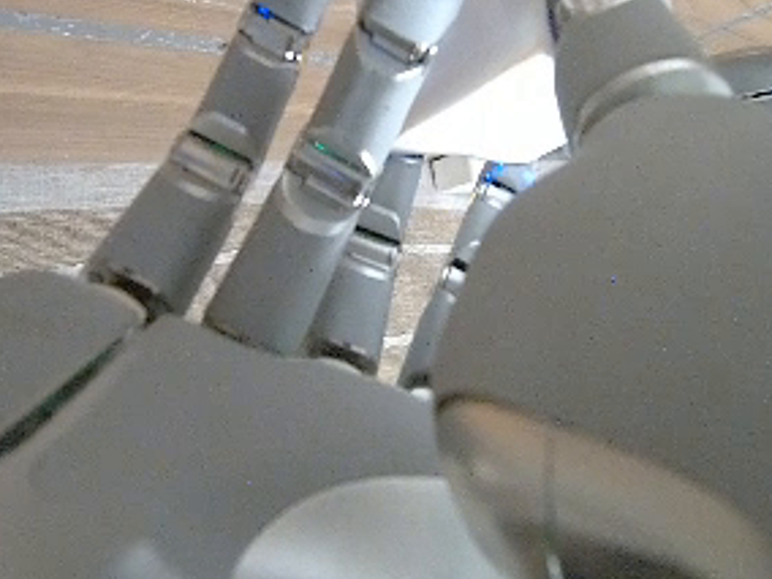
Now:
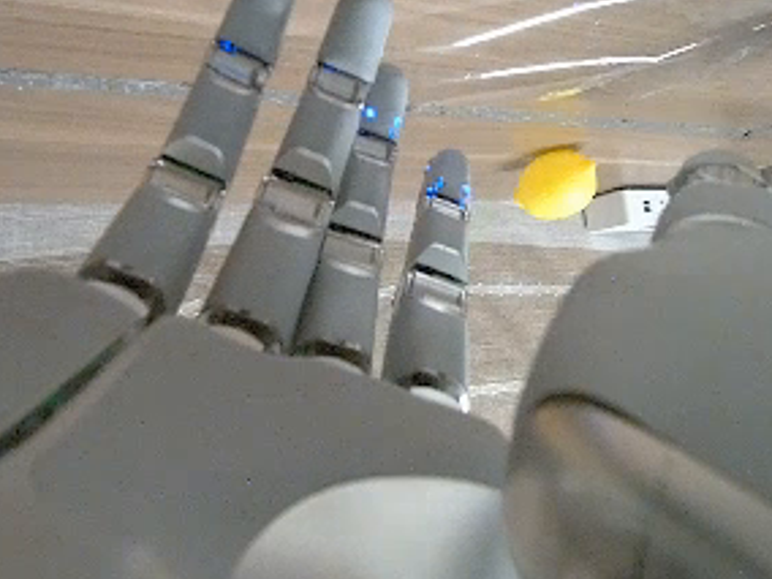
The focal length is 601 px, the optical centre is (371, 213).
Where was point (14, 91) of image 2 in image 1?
out of view
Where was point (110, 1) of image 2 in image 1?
out of view
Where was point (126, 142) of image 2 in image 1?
out of view
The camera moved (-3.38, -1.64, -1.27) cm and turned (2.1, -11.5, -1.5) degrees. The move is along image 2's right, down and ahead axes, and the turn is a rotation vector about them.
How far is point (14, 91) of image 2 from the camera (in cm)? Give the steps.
In image 1: out of view, so can't triangulate
Estimated depth ≈ 29.5 cm
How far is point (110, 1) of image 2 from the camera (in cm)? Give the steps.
In image 1: out of view, so can't triangulate
Estimated depth ≈ 23.0 cm
